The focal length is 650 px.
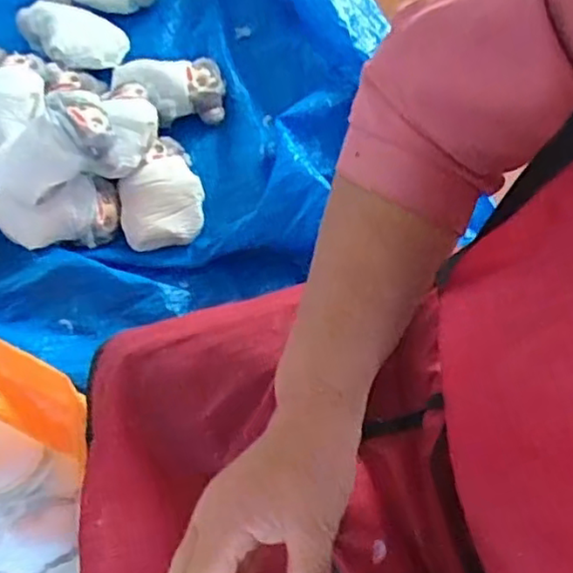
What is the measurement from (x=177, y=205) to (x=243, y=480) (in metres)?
0.737

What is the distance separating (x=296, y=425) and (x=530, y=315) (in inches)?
5.25

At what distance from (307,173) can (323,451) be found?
2.167 ft

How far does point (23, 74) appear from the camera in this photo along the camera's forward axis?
1056mm

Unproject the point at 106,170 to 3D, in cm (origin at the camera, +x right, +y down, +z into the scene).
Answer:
(-25.0, -15.5, 99.4)

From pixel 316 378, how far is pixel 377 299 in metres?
0.058

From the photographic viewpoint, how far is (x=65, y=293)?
0.944m

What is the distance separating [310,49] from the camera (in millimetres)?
1139

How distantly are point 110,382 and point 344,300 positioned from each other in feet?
0.812

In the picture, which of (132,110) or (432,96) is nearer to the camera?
(432,96)

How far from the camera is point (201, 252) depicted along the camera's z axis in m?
0.987

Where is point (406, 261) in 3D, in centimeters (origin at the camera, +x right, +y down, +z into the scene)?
(7.0, -1.2, 37.1)

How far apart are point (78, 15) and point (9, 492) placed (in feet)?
2.698

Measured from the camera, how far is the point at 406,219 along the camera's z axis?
0.368 meters

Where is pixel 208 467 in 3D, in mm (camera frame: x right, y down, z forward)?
(-59, 141, 490)

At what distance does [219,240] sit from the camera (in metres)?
0.980

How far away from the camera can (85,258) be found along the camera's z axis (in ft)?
3.151

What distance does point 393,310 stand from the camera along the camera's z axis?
37.0cm

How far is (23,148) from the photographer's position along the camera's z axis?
0.947m
